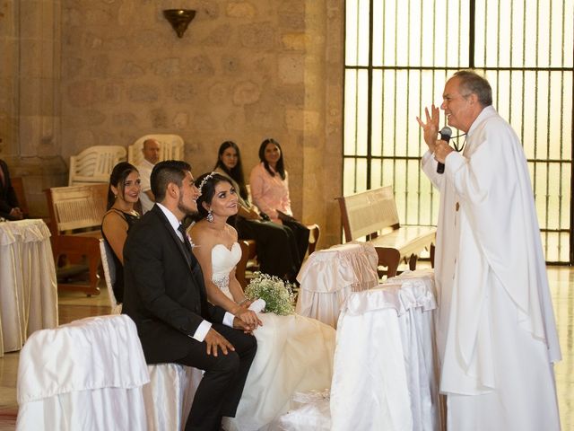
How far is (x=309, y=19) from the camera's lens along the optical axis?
16.0 metres

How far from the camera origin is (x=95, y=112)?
53.3 ft

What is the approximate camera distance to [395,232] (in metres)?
14.9

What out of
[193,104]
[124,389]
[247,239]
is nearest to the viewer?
[124,389]

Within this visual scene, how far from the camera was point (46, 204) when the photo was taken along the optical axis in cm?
1495

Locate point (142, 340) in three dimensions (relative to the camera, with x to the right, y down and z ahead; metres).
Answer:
(-0.64, 0.55, 6.41)

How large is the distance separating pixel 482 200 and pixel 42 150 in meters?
10.0

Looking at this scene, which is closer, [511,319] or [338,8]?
[511,319]

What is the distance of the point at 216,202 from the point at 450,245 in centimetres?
160

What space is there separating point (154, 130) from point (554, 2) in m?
4.78

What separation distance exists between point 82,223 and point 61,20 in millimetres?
3430

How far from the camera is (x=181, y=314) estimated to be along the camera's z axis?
246 inches

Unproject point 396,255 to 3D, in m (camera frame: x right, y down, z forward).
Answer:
(0.94, 0.34, 12.51)

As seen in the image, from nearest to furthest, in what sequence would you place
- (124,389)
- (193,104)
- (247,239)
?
1. (124,389)
2. (247,239)
3. (193,104)

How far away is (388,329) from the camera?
5.94 meters

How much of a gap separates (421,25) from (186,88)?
2885mm

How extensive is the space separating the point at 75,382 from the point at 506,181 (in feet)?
6.74

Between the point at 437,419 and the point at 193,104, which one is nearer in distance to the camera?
the point at 437,419

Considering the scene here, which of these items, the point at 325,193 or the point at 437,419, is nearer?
the point at 437,419

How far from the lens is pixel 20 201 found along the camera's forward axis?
1414 centimetres

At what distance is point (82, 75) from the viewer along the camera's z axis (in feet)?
53.2

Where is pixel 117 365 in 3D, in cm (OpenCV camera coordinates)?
(-63, 56, 539)

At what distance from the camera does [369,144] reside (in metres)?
17.0
